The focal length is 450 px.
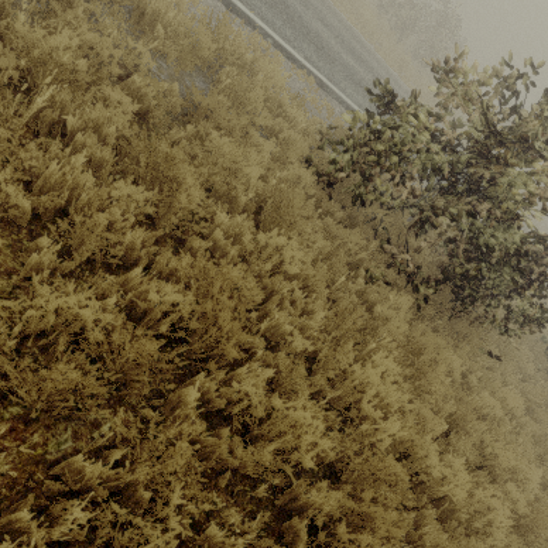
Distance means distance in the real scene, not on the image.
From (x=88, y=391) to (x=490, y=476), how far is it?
594 cm

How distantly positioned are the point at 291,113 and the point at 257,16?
10.1 feet

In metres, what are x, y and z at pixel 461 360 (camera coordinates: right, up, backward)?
(3.00, -1.40, -6.83)

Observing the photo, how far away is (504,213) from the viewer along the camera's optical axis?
20.7ft

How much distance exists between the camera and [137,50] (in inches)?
214

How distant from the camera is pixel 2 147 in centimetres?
359

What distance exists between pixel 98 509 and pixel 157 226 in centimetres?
271

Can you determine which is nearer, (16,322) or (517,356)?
(16,322)

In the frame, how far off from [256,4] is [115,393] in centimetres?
891

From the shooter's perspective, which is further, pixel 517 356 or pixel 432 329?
pixel 517 356

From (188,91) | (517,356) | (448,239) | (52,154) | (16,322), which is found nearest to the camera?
(16,322)

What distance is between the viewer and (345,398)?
471 centimetres

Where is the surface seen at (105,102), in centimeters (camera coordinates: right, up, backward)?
(-161, 163, -487)

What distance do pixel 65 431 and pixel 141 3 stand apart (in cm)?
514

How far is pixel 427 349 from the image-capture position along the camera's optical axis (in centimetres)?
600

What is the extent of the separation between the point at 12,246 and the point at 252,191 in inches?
110

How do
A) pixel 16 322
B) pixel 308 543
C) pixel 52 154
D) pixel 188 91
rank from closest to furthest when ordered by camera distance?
pixel 16 322 → pixel 308 543 → pixel 52 154 → pixel 188 91

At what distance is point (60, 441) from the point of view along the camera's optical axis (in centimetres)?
283

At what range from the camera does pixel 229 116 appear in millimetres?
5807

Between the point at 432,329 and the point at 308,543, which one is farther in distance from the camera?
the point at 432,329

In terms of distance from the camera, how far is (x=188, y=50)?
633 centimetres

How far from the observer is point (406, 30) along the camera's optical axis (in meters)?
26.4

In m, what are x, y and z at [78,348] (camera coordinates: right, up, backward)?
(-1.29, -0.52, -3.12)
